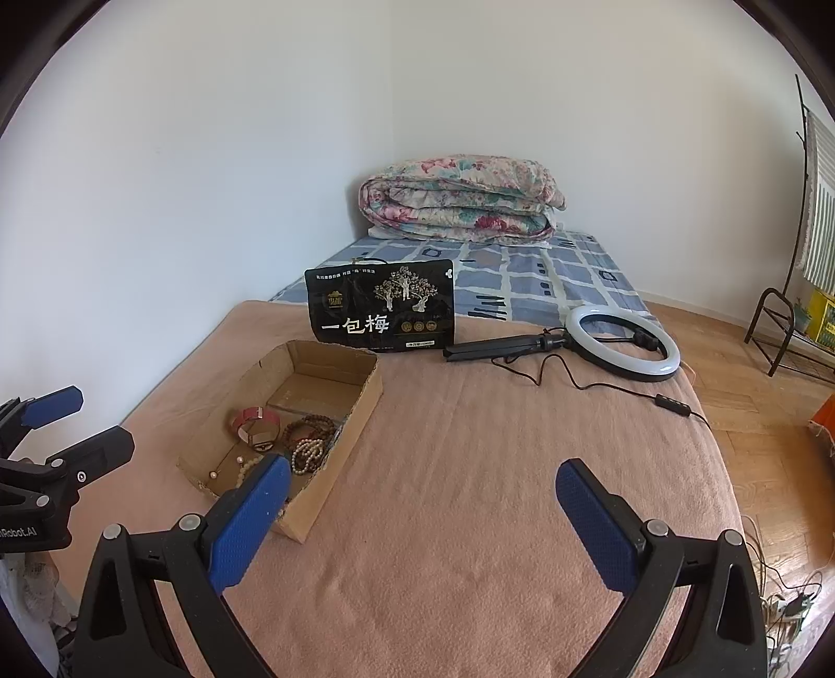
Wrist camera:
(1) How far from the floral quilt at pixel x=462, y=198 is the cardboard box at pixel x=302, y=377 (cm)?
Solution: Roughly 87.7 cm
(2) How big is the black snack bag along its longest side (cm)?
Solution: Roughly 23.3 cm
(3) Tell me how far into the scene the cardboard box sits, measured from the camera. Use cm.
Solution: Roughly 47.9 cm
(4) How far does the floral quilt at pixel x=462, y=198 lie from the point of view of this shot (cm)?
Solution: Roughly 102.4 cm
